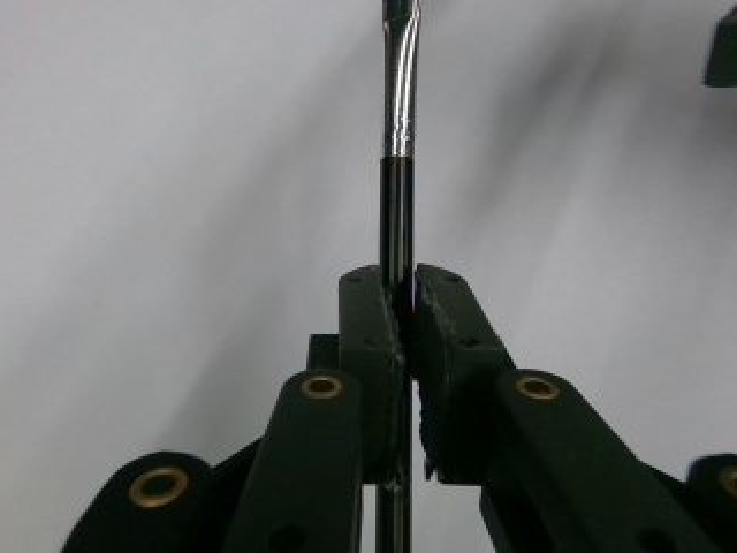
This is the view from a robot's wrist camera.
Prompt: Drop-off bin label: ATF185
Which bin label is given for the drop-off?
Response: The drop-off bin label is ATF185.

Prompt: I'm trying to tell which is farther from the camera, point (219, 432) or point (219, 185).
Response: point (219, 185)

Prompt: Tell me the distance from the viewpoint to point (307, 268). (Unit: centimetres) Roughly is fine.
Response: 19

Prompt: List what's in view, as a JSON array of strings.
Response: ["black gripper fingers", "slim black rod with a shiny metal section", "pale grey background surface", "dark object at the upper right edge"]

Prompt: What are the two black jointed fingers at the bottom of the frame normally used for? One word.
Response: Gripping

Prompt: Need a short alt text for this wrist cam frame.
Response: Black gripper holding a slim rod

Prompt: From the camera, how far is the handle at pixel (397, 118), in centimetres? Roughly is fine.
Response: 10

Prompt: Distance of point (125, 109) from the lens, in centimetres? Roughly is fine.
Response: 21

